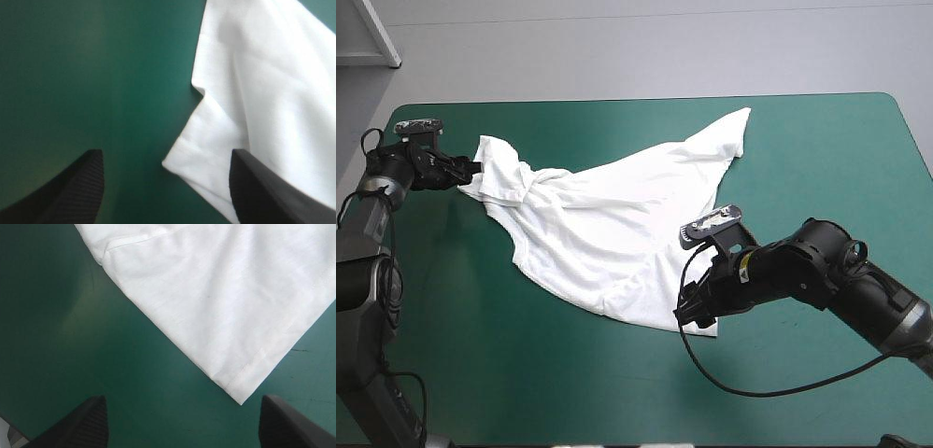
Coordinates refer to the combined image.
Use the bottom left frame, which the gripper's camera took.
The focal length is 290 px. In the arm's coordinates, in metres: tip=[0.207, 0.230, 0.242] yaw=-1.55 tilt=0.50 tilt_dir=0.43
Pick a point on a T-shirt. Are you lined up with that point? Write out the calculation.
T-shirt: at (226, 290)
Spot straight below the gripper: (214, 390)
Offset right in the image ≈ 0.011 m
Offset up in the image ≈ 0.095 m
Image right, in the arm's axes = (cos(yaw), sin(yaw)) = (cos(-1.55), sin(-1.55)) = (0.021, -1.000)
Image up, in the arm's axes = (-sin(yaw), cos(yaw)) = (1.000, 0.021)
Move = offset right × image right + offset up × image up = 0.011 × (0.021, -1.000) + 0.095 × (1.000, 0.021) = (0.095, -0.009) m
Goal = tip + move = (0.207, 0.230) + (0.095, -0.009) = (0.302, 0.221) m
Distance to move = √(0.095² + (-0.009)²) = 0.095 m
Lined up (within 0.02 m)? 0.095 ≥ 0.02, so no
